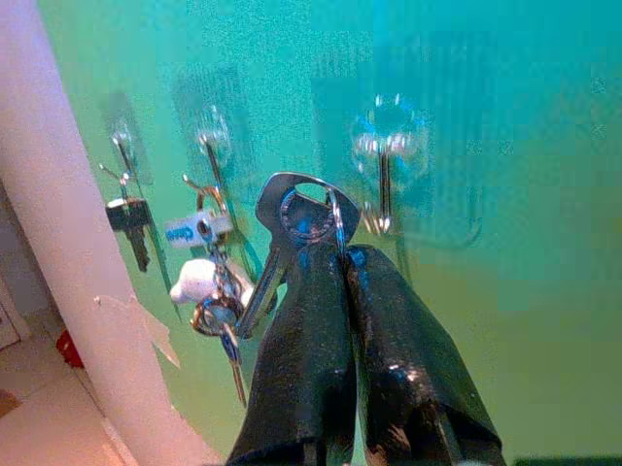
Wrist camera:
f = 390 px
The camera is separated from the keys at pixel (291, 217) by 11.2 cm.
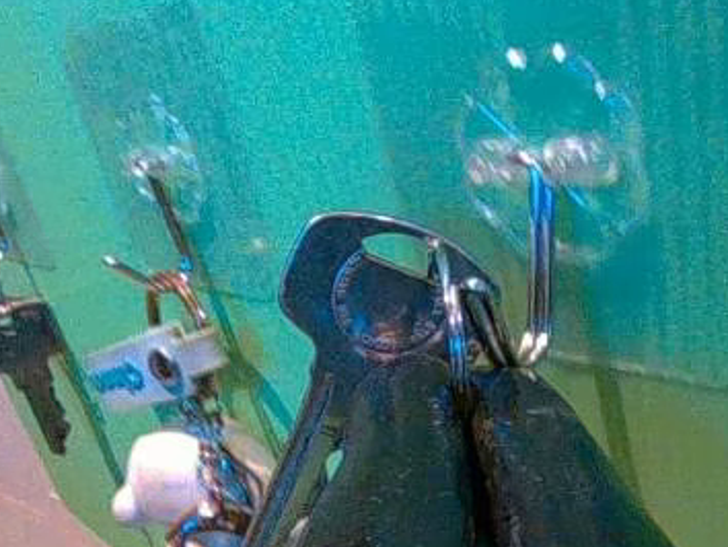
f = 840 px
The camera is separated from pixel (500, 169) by 10.8 cm.
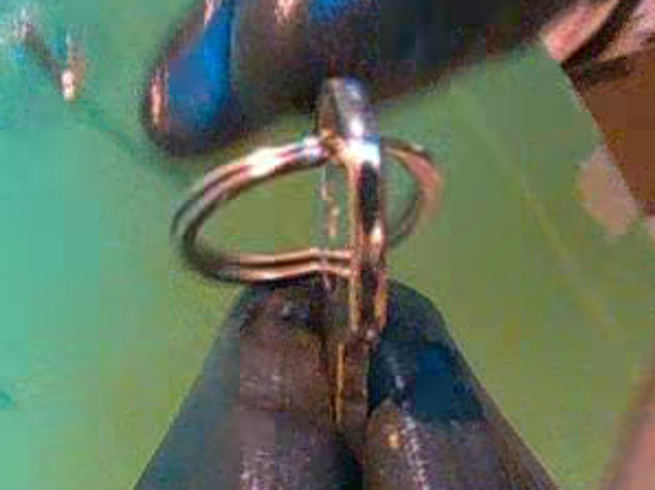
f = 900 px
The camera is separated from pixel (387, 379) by 7.2 cm.
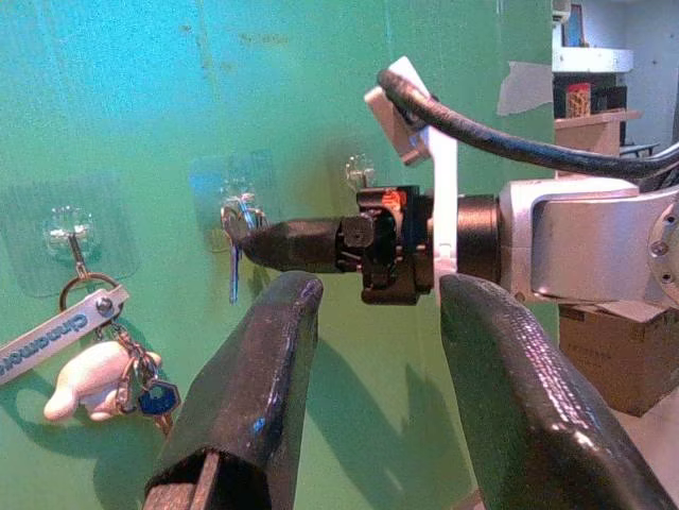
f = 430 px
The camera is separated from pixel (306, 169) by 28.6 cm.
